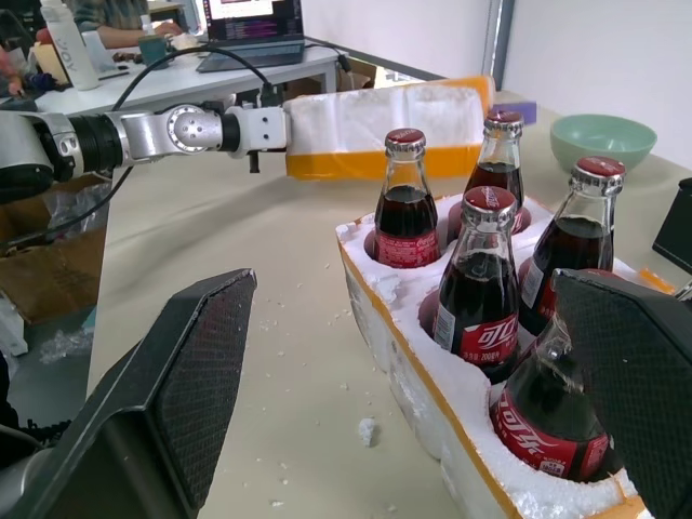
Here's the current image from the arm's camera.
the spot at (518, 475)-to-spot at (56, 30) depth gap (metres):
0.87
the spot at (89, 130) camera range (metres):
0.42
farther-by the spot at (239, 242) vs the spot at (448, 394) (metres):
0.31
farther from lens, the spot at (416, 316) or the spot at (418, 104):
spot at (418, 104)
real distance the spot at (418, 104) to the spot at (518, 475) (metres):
0.42
